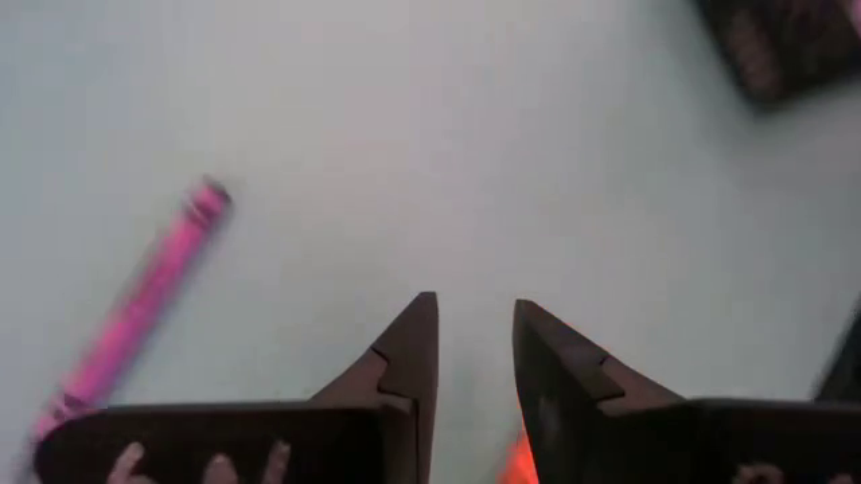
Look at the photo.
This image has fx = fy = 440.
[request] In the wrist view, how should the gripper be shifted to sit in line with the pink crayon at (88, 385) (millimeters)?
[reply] left 109 and down 24
